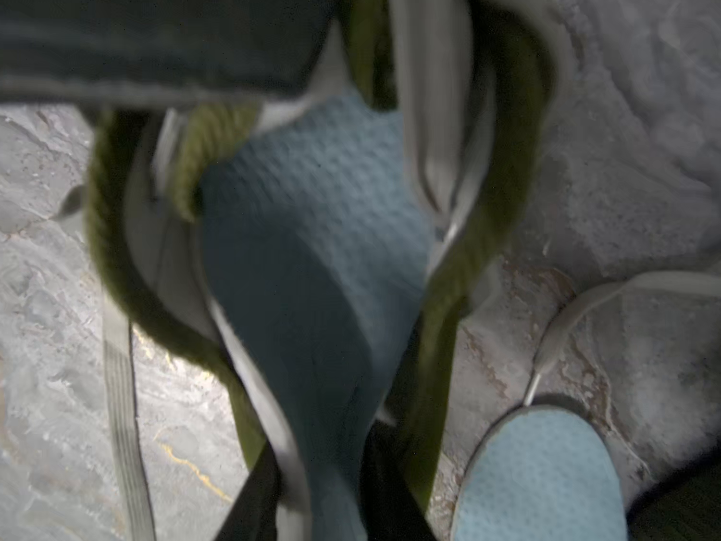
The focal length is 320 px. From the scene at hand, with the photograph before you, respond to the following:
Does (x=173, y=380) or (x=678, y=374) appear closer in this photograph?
(x=173, y=380)

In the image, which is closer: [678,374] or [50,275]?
[50,275]

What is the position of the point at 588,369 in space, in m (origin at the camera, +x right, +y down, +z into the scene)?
(0.109, 0.045, 0.170)

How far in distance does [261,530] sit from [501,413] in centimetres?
13.8

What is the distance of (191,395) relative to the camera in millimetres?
151

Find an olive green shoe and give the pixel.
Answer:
(120, 287)

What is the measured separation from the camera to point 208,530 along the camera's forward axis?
15.9 cm

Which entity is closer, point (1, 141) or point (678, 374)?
point (1, 141)

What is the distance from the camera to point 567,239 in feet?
0.533

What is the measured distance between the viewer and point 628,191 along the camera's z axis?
0.163 metres

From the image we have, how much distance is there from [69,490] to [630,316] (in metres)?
0.290

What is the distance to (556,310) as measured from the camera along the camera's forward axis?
0.166 meters

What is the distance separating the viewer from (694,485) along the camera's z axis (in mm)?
170

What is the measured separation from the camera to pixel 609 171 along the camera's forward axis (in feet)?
0.529

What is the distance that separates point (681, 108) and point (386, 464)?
19.6 centimetres

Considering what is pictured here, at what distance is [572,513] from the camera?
0.171m

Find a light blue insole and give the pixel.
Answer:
(310, 268)

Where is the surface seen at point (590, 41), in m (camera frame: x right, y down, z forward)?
(0.101, -0.095, 0.155)
